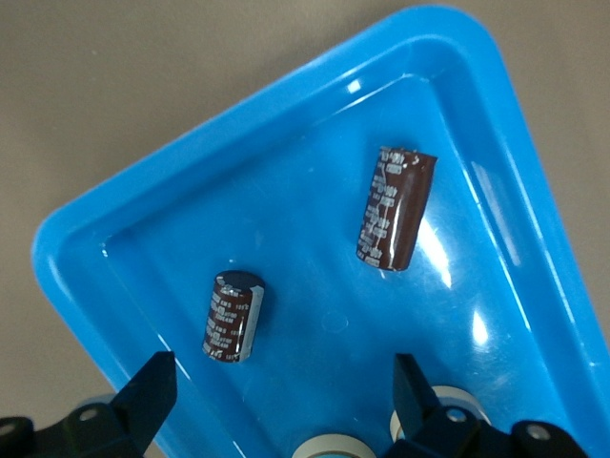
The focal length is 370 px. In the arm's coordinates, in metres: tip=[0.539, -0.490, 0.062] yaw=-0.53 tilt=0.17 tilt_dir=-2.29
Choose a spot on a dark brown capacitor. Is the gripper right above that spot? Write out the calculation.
Dark brown capacitor: at (238, 291)
Going straight down, the gripper lands at: (294, 305)
Gap right in the image ~ -0.028 m
Gap up in the image ~ 0.022 m
Image right, in the arm's axes = (cos(yaw), sin(yaw)) = (cos(-0.53), sin(-0.53)) = (0.863, -0.506)
Image up, in the arm's axes = (-sin(yaw), cos(yaw)) = (0.506, 0.863)
Move = gap right * image right + gap up * image up = -0.028 * (0.863, -0.506) + 0.022 * (0.506, 0.863) = (-0.013, 0.033) m
Goal = tip + move = (0.539, -0.490) + (-0.013, 0.033) = (0.526, -0.457) m
Length of the move = sqrt((-0.013)**2 + 0.033**2) = 0.035 m
Lined up (within 0.02 m)? 0.035 >= 0.02, so no
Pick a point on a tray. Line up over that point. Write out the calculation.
Tray: at (259, 191)
Going straight down, the gripper lands at: (294, 305)
Gap right in the image ~ -0.019 m
Gap up in the image ~ 0.071 m
Image right, in the arm's axes = (cos(yaw), sin(yaw)) = (cos(-0.53), sin(-0.53)) = (0.863, -0.506)
Image up, in the arm's axes = (-sin(yaw), cos(yaw)) = (0.506, 0.863)
Move = gap right * image right + gap up * image up = -0.019 * (0.863, -0.506) + 0.071 * (0.506, 0.863) = (0.020, 0.071) m
Goal = tip + move = (0.539, -0.490) + (0.020, 0.071) = (0.559, -0.419) m
Length of the move = sqrt(0.020**2 + 0.071**2) = 0.074 m
Lined up already (within 0.02 m)? 0.074 >= 0.02, so no
